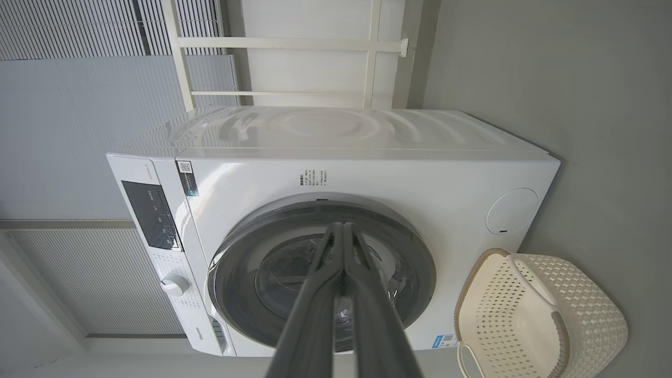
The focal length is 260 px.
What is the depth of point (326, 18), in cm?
102.7
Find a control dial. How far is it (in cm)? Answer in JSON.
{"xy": [175, 284], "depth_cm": 53.3}
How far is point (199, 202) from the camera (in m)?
0.441
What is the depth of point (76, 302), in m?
1.621
